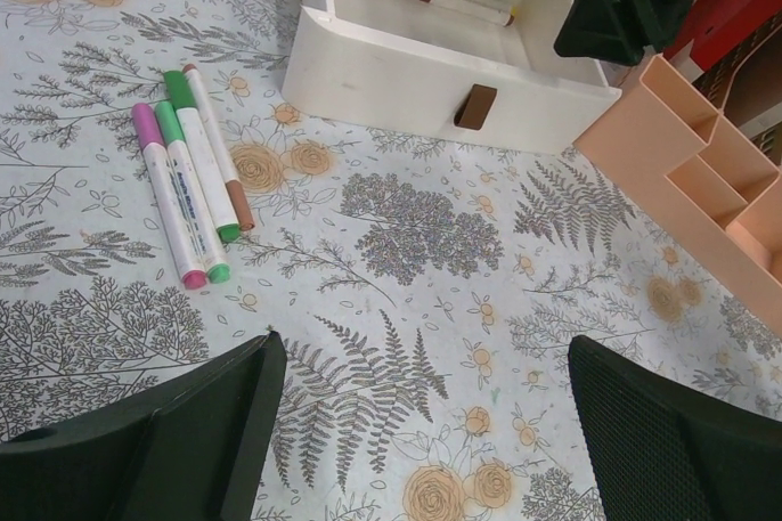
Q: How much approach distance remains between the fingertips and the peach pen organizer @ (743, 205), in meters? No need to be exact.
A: 0.27 m
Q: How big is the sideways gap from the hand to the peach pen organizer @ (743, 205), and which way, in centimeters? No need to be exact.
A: right 30 cm
